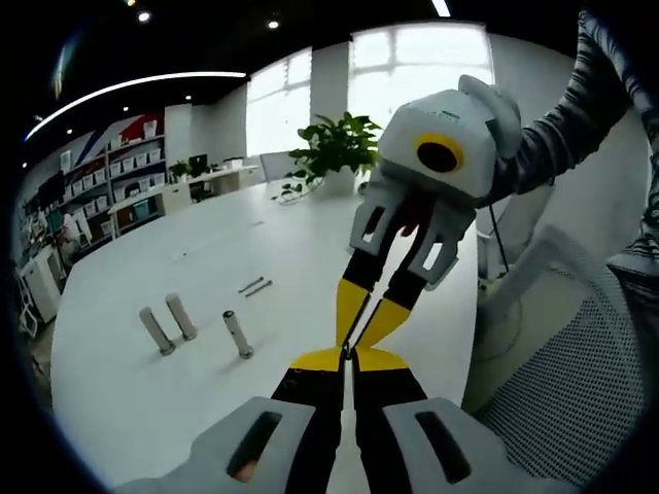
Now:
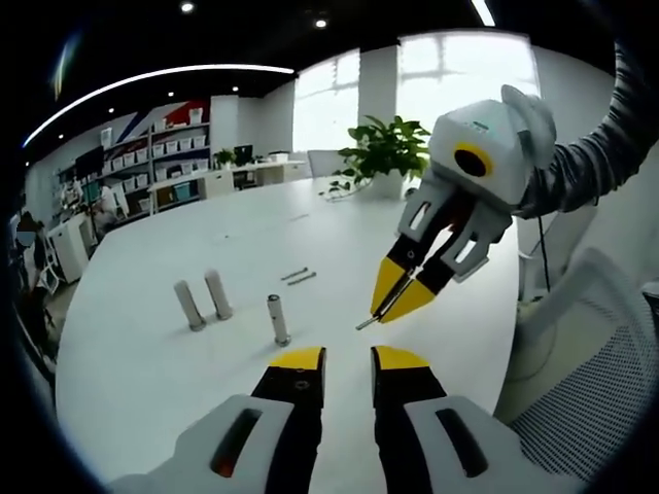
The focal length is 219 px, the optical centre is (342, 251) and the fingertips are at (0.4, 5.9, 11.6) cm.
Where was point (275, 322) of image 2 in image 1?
[234, 336]
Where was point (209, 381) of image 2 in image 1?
[185, 402]
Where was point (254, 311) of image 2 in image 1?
[216, 327]
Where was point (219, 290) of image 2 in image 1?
[181, 312]
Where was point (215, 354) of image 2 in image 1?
[186, 376]
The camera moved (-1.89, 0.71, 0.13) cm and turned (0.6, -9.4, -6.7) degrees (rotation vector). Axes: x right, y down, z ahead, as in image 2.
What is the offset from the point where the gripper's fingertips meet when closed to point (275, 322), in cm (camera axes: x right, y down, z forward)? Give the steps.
In image 1: (234, 336)
Lens distortion: too large to triangulate
Depth by eye ≈ 20.6 cm
Right of the camera ≈ -6.8 cm
Down from the camera ≈ 7.1 cm
From the fingertips = (right, down, depth) - fingertips = (-6.8, 7.1, 20.6) - (0.4, 5.9, 11.6) = (-7.2, 1.2, 9.0) cm
Between the fingers? no
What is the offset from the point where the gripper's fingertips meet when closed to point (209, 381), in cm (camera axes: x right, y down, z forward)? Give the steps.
In image 1: (185, 402)
Lens distortion: too large to triangulate
Depth by eye ≈ 16.2 cm
Right of the camera ≈ -13.5 cm
Down from the camera ≈ 13.2 cm
From the fingertips = (right, down, depth) - fingertips = (-13.5, 13.2, 16.2) - (0.4, 5.9, 11.6) = (-13.9, 7.3, 4.6) cm
Between the fingers? no
